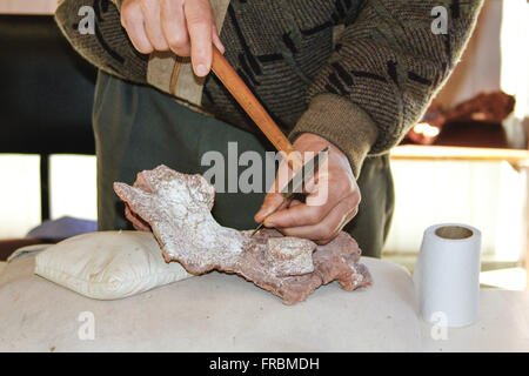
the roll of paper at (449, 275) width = 7.3 cm
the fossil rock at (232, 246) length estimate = 31.7 cm
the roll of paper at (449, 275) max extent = 11.5 cm
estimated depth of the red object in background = 219.5 cm
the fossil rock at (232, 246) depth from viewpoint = 111.1 cm
